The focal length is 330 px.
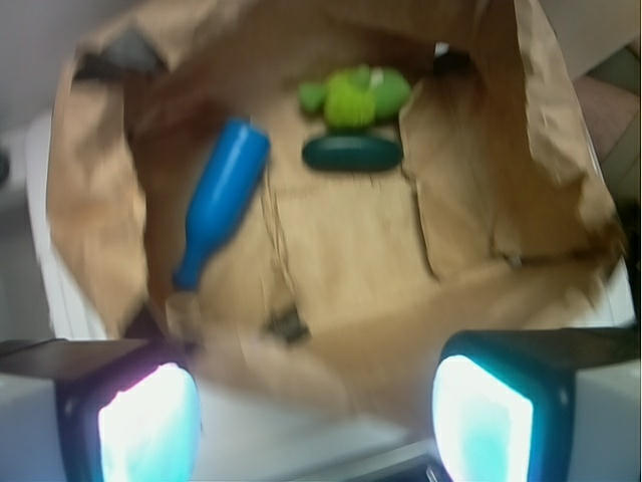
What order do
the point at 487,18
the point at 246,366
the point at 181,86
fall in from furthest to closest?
the point at 181,86 > the point at 487,18 > the point at 246,366

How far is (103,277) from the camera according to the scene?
121 millimetres

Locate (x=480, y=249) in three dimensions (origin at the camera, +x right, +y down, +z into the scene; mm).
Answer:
(131, 3, 242)

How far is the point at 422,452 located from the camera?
23.1 centimetres

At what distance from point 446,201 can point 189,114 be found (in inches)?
7.82

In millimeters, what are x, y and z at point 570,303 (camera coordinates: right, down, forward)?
(105, 23, 123)

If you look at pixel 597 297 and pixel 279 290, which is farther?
pixel 279 290

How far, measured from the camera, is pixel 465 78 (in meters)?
0.233

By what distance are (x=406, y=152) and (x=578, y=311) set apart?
15.5 cm

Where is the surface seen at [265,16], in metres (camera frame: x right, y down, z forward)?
(-0.024, -0.137, 0.191)

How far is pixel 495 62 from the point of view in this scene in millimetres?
192

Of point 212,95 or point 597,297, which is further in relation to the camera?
point 212,95

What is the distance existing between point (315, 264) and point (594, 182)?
0.165 meters

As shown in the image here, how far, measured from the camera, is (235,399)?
230 millimetres

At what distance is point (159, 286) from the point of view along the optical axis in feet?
0.734

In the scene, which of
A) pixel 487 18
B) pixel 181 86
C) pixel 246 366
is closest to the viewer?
pixel 246 366

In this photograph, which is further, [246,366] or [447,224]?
[447,224]

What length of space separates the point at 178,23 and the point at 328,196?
0.467ft

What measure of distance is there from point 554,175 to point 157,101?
0.237m

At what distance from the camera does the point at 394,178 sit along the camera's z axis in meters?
0.249

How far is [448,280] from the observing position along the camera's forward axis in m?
0.237

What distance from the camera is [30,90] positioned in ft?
0.738

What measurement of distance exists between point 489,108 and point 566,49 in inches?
2.82
